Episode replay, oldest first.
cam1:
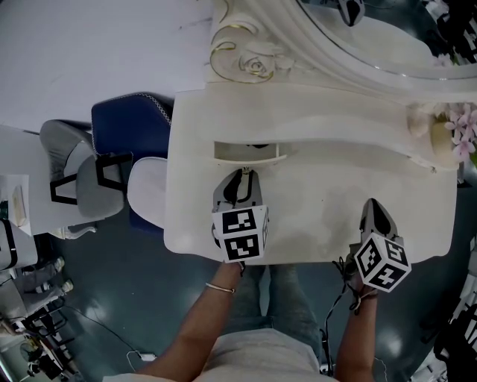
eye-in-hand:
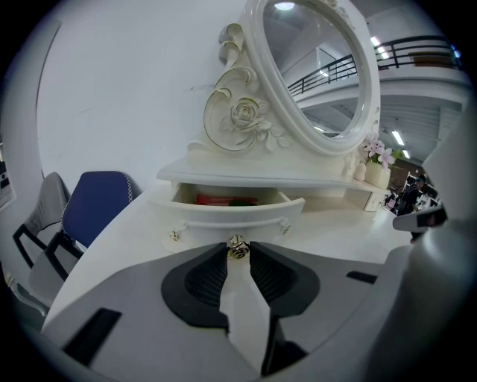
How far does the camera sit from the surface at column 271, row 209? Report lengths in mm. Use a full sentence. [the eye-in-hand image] Along the camera's viewing axis, the surface at column 271, row 209 is 107 mm out.
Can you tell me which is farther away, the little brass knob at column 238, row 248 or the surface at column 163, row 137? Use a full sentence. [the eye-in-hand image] Between the little brass knob at column 238, row 248 and the surface at column 163, row 137, the object deeper in the scene is the surface at column 163, row 137.
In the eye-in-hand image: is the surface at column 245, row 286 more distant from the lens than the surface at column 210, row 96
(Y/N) N
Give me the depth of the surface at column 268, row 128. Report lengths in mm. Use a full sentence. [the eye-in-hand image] The scene depth at the surface at column 268, row 128 is 229 mm.
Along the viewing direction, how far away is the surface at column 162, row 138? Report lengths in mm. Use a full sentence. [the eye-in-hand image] The estimated depth of the surface at column 162, row 138 from the camera is 235 mm.
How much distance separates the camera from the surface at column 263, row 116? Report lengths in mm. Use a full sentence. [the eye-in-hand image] From the lens, the surface at column 263, row 116 is about 217 mm away.
